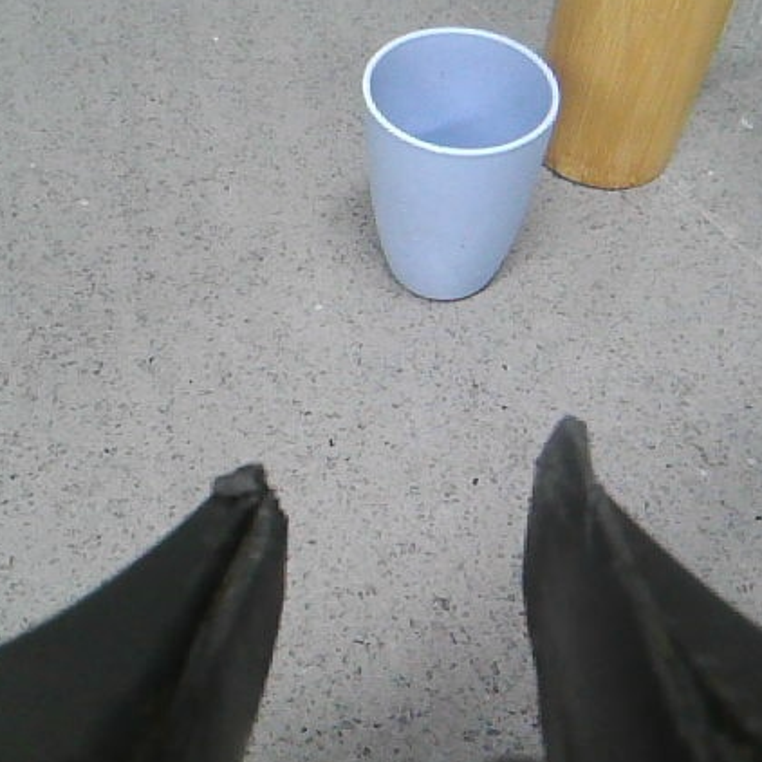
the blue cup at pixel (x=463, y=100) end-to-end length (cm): 11.8
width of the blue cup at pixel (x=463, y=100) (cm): 6.9
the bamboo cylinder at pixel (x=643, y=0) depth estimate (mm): 388
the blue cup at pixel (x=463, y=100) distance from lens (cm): 39.7
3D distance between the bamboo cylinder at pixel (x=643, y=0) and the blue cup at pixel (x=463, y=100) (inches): 3.5
